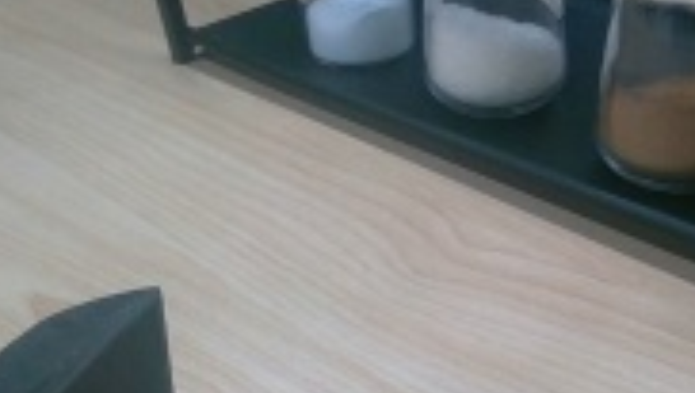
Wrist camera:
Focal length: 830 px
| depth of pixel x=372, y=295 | 10.4 inches. |
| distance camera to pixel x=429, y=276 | 10.6 inches. |
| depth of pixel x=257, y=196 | 12.8 inches. |
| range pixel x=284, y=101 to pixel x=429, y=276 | 6.0 inches. |
